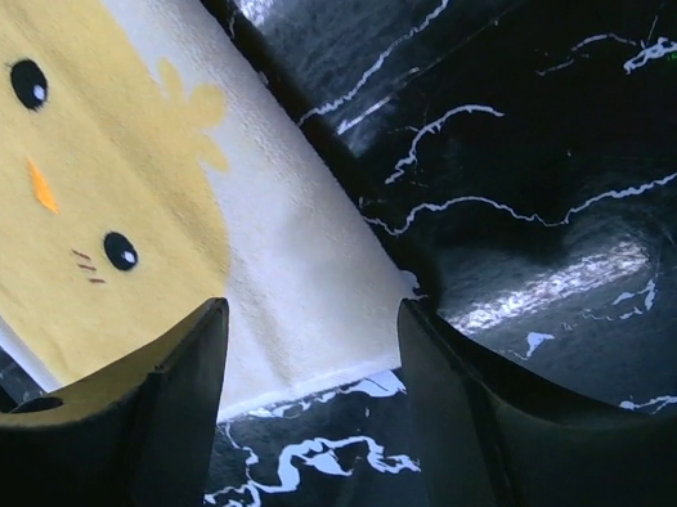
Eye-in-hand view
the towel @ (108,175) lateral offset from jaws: 0.080 m left
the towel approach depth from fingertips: 0.066 m
